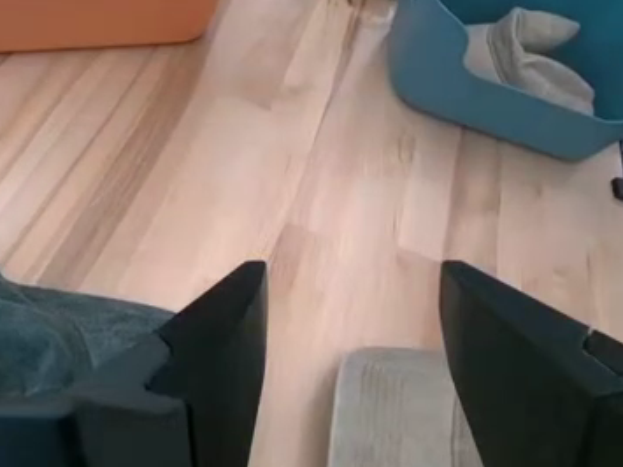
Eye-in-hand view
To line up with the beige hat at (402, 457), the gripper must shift right.
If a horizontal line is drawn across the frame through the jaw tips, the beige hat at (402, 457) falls below it.
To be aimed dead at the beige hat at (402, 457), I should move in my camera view down.
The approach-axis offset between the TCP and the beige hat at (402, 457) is 0.160 m.
